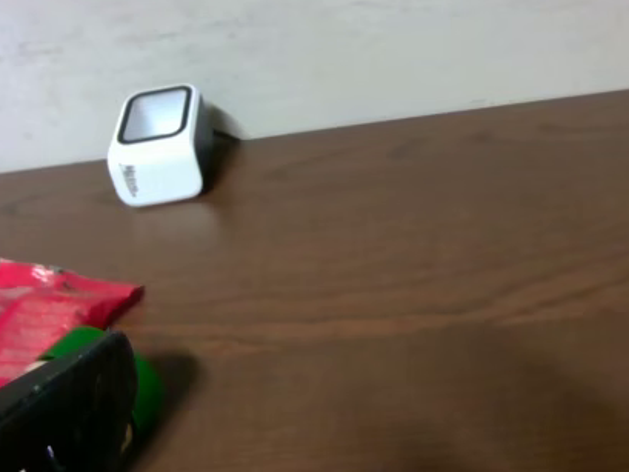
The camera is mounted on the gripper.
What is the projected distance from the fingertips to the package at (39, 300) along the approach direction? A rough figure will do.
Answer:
21 cm.
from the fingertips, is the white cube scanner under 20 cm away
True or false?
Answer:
False.
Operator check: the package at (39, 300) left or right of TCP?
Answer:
Left, that's it.
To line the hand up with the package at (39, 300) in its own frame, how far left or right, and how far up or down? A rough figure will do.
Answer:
Move the gripper 24 cm to the left and 14 cm down.
